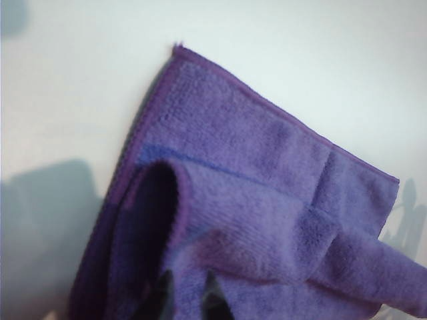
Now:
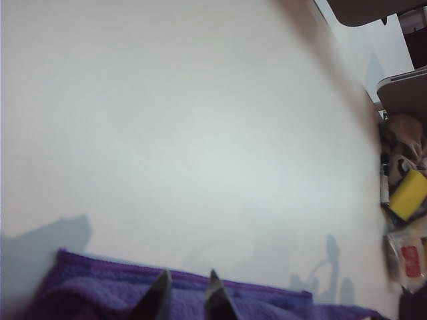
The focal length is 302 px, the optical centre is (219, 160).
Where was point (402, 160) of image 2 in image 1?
out of view
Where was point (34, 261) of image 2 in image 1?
[154, 46]
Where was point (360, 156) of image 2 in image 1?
out of view
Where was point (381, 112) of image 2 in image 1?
out of view
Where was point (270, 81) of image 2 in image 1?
out of view
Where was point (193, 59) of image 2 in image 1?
out of view
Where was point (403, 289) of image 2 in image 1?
out of view
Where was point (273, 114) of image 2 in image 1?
out of view
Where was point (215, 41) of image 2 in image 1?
out of view
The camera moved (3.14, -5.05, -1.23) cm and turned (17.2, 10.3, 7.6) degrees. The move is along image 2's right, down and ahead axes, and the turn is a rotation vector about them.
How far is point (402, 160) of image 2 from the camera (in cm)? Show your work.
Match in image 1: out of view, so can't triangulate
Depth ~ 71.2 cm
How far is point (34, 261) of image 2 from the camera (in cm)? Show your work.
Match in image 1: (154, 46)
Lens distortion: small
With the camera's turn undone = (154, 46) rotated by (-17.2, -10.3, -7.6) degrees = (91, 151)
Parallax in y = 151 - 261 = -110 px
Pixels from centre = 151 - 160 = -9 px
Depth = (focal length * move down - pixels from centre * move ahead) / parallax = (302 * (-5.05) - (-9) * (-1.23)) / (-110) = (-1525.1 - 11.07) / (-110) = -1536.17 / (-110) = 14.0 cm
